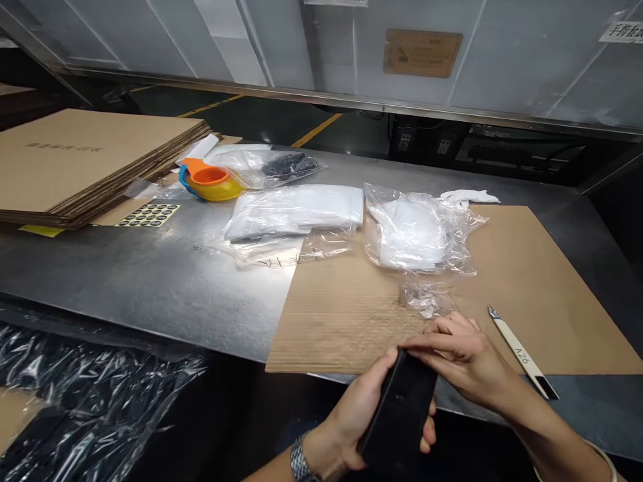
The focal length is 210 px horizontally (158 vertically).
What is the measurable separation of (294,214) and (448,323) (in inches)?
14.37

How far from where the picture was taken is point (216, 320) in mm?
383

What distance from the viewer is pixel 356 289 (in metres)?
0.364

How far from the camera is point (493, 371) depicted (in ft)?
0.507

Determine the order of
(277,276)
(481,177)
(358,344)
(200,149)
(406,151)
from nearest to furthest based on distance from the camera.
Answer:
(358,344) < (277,276) < (481,177) < (200,149) < (406,151)

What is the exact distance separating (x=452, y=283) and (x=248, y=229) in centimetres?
41.7

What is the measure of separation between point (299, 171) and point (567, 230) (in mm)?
680

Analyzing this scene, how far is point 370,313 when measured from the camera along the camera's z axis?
335mm

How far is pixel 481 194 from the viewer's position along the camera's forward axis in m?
0.471

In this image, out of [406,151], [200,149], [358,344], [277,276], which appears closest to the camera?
[358,344]

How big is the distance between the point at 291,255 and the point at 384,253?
179mm

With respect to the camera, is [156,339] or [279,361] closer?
[279,361]

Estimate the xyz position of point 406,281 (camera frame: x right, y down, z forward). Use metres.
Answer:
(0.139, 0.088, 0.327)

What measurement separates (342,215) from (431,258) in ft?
0.691

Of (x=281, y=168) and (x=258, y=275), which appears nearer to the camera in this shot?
(x=258, y=275)

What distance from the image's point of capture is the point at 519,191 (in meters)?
0.484

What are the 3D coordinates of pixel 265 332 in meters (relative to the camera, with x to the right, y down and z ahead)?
(-0.079, 0.186, 0.351)

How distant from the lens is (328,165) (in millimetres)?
628

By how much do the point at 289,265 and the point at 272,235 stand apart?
3.69 inches

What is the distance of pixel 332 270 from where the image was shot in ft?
1.301

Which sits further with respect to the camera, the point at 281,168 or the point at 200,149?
the point at 200,149

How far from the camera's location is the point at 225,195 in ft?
1.874

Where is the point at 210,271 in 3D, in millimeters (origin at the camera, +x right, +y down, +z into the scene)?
(-196, 75, 453)
